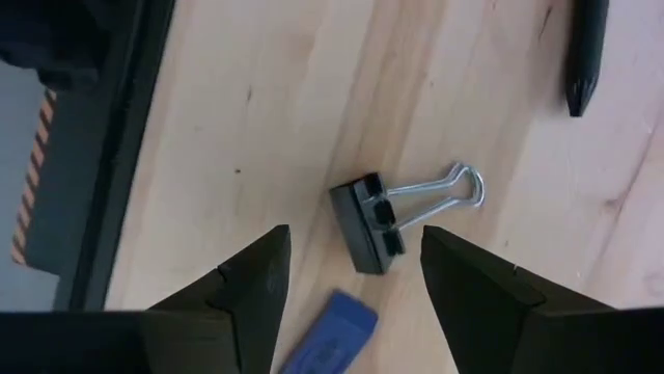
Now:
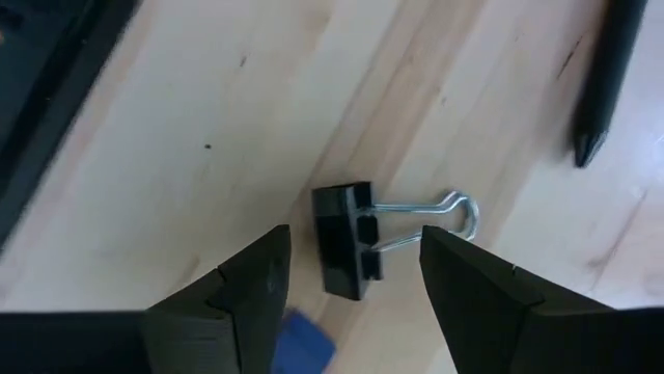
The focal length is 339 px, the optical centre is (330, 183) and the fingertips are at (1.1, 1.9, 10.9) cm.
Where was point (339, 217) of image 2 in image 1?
[355, 209]
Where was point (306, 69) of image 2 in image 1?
[304, 87]
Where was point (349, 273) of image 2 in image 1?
[374, 253]
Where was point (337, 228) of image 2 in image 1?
[355, 218]
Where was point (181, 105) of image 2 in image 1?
[209, 143]
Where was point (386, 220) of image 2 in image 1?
[399, 201]
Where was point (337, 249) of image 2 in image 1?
[358, 236]
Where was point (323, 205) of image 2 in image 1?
[339, 200]
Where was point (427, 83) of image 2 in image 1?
[414, 71]
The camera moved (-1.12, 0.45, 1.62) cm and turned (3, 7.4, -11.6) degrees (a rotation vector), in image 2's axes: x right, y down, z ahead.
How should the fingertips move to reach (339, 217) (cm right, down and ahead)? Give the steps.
Match in image 1: (355, 209)
Lens distortion: small
Without the rotation = (355, 209) rotated by (-3, -7.4, 11.6) degrees = (304, 227)
Parallax in x = 304 - 339 = -35 px
Pixels from centre = 304 - 330 = -26 px
Depth = (focal length * move right - pixels from centre * move ahead) / parallax = (339 * (-1.12) - (-26) * 1.62) / (-35) = (-379.68 - (-42.12)) / (-35) = -337.56 / (-35) = 9.6 cm
Right of the camera = (x - centre x) * depth / focal length = (339 - 330) * 9.6 / 339 = 0.3 cm
Down from the camera = (y - centre y) * depth / focal length = (217 - 183) * 9.6 / 339 = 1.0 cm
From the fingertips = (right, down, depth) - fingertips = (0.3, 1.0, 9.6) - (1.1, 1.9, 10.9) = (-0.8, -0.9, -1.3) cm
If I closed now, would that point be between the fingertips? maybe
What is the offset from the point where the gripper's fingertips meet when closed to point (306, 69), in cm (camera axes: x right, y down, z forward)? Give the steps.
Match in image 1: (304, 87)
Lens distortion: small
Without the rotation = (304, 87) rotated by (-3, -7.4, 11.6) degrees = (278, 97)
Parallax in x = 278 - 306 = -28 px
Pixels from centre = 278 - 330 = -52 px
Depth = (focal length * move right - pixels from centre * move ahead) / parallax = (339 * (-1.12) - (-52) * 1.62) / (-28) = (-379.68 - (-84.24)) / (-28) = -295.44 / (-28) = 10.6 cm
Right of the camera = (x - centre x) * depth / focal length = (306 - 330) * 10.6 / 339 = -0.8 cm
Down from the camera = (y - centre y) * depth / focal length = (69 - 183) * 10.6 / 339 = -3.6 cm
From the fingertips = (right, down, depth) - fingertips = (-0.8, -3.6, 10.6) - (1.1, 1.9, 10.9) = (-1.9, -5.5, -0.3) cm
If I closed now, would that point be between the fingertips? no
